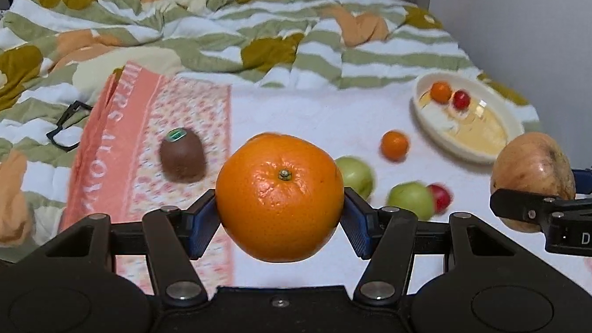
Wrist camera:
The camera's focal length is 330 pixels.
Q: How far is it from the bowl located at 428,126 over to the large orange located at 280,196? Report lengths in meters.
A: around 0.363 m
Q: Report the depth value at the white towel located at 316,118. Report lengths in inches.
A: around 17.6 in
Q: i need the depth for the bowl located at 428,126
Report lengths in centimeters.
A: around 42.2 cm
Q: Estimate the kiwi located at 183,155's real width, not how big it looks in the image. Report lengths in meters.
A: around 0.050 m
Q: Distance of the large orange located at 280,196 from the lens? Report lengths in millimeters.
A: around 121 mm
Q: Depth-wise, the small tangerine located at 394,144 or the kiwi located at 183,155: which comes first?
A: the kiwi
